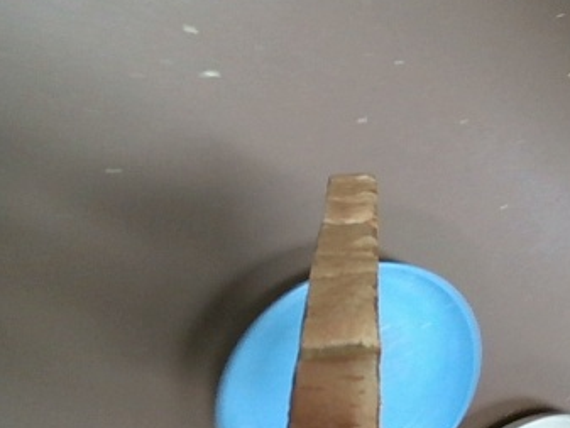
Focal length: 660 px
> distance camera the plate located at (x=423, y=359)
In cm, please. Digits only.
48.4
> Find the distance between the slice located at (x=340, y=366) and the camera. In cm, please. Digits only.
12.9
> How far away from the viewer does the spot at pixel (x=509, y=356) sit in cm? Digits only.
52.7
> Tell me the distance from the camera to the spot at pixel (x=227, y=364). In cm, please. Digits only.
42.9
> How much farther from the viewer is the spot at pixel (x=540, y=337) than the spot at pixel (x=445, y=136) in cm? Digits only.
8.7
